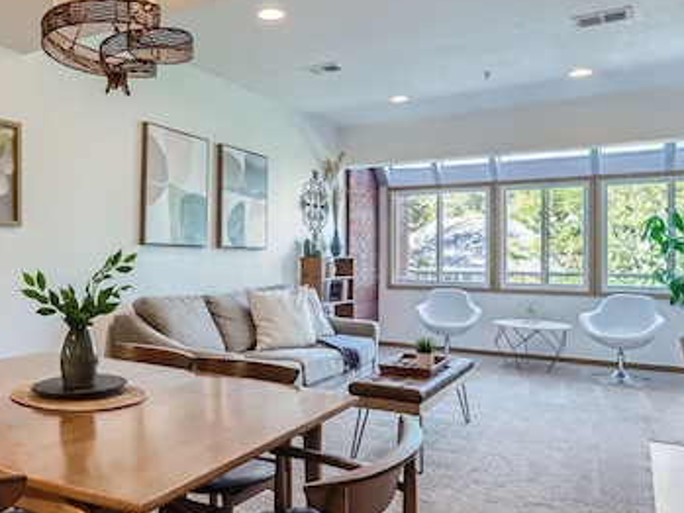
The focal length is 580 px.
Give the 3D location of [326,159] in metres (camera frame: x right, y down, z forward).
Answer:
(-0.21, -1.08, 6.56)

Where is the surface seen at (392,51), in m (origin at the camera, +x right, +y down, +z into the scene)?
(0.34, -1.48, 4.34)

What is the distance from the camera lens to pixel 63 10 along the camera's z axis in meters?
1.83

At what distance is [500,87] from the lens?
5438 millimetres

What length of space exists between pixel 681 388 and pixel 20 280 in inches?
219

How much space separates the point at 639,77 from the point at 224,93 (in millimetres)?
3497

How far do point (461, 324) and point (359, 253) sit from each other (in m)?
1.56

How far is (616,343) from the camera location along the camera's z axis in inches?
231

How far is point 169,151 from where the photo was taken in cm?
415

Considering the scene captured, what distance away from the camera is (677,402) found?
5195mm

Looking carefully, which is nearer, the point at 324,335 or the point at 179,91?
the point at 179,91

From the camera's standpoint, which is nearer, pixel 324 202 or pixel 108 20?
pixel 108 20

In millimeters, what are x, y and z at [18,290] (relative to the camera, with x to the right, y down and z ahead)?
(-1798, 191, 3024)

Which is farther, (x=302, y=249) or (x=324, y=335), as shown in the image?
(x=302, y=249)

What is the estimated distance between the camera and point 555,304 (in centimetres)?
707

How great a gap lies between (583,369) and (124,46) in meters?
5.94

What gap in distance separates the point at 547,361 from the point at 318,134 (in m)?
3.61

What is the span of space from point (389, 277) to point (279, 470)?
622 centimetres

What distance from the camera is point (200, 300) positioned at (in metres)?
4.29

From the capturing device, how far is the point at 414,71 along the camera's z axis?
485 cm

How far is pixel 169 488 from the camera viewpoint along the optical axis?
1.12 meters

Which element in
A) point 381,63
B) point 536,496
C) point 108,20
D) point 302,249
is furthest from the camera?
point 302,249

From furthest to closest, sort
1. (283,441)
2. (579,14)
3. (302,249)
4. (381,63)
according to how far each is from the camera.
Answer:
(302,249) > (381,63) > (579,14) > (283,441)
